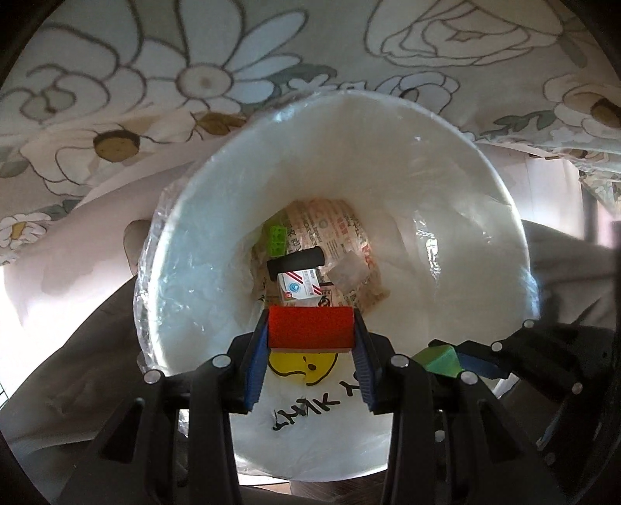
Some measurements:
Query: Which lies at the greater depth: point (333,230) or point (405,235)?
1: point (405,235)
2: point (333,230)
Result: 2
Query: distance from point (176,407) to point (209,154)?
1: 4.4 centimetres
2: 9.7 centimetres
Result: 2
Query: What distance is point (513,242) from the camera at?
1: 56.3 centimetres
2: 5.4 centimetres
3: 11.8 centimetres
4: 25.8 centimetres
Result: 3
